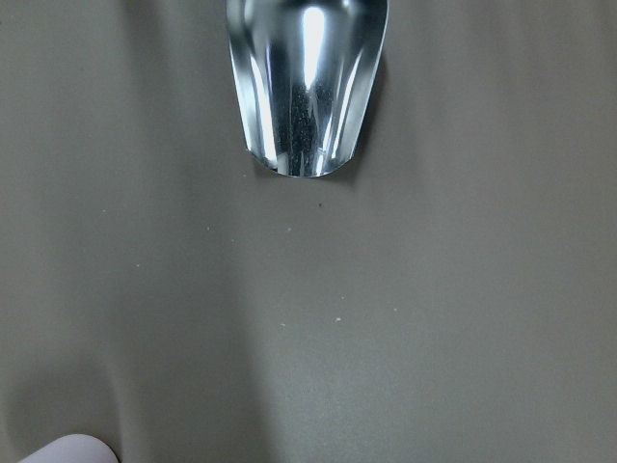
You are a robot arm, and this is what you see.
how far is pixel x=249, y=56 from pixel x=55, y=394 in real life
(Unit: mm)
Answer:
approx 266 mm
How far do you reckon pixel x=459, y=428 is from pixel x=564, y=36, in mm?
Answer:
The distance is about 283 mm.
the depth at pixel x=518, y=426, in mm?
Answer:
Looks like 311 mm.
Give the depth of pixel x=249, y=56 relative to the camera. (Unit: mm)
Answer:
Pixel x=249, y=56 sits about 282 mm away.
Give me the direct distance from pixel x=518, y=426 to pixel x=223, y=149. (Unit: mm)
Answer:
Around 283 mm, point to point.
